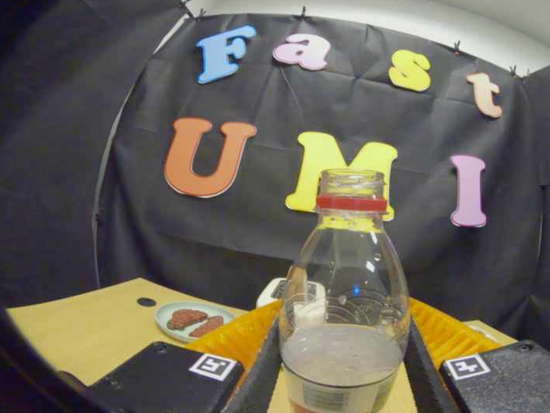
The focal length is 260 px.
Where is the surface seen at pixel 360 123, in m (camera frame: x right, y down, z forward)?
(0.275, -0.323, 0.787)

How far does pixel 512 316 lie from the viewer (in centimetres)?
61.6

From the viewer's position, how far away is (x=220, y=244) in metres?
0.76

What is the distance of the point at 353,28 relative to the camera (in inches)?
33.75

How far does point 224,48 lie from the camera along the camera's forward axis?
2.947ft

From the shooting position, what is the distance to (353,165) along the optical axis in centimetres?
76.5

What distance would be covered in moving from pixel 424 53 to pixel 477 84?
0.30m

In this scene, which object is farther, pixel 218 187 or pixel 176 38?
pixel 176 38

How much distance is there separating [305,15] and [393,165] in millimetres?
970

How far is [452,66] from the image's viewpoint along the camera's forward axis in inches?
31.20

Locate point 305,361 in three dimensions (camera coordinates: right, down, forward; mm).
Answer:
(8, 76, 91)

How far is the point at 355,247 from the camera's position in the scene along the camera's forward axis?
94 mm

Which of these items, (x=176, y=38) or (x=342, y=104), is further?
(x=176, y=38)

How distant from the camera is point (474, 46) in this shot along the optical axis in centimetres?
80.2

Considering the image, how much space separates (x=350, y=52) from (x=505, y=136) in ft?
2.58

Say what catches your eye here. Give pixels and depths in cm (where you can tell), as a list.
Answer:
- small plate [164, 317]: 48.6 cm
- wooden table [94, 331]
- bottle [343, 315]: 8.7 cm
- glass cup [307, 307]
- orange ribbed tray [445, 335]

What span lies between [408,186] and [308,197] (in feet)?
1.08

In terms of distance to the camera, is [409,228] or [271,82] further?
[271,82]
